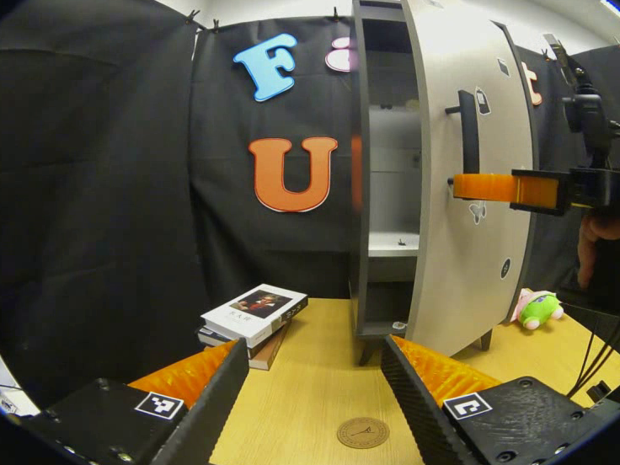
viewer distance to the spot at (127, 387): 7 cm
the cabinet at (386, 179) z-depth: 72 cm
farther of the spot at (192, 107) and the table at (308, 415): the spot at (192, 107)
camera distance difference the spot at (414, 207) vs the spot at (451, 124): 45 cm
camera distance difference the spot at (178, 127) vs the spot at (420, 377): 68 cm
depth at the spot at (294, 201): 95 cm
